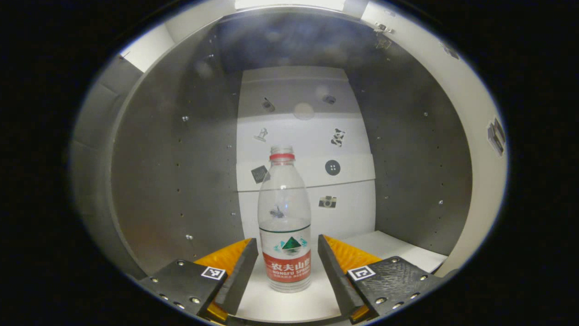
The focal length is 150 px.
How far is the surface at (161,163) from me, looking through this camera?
10.2cm
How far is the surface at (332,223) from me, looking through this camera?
31.2cm
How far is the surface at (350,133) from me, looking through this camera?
34.7cm
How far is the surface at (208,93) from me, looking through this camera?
19.7cm
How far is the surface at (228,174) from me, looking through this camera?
27.9cm
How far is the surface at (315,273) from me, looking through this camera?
17.3cm
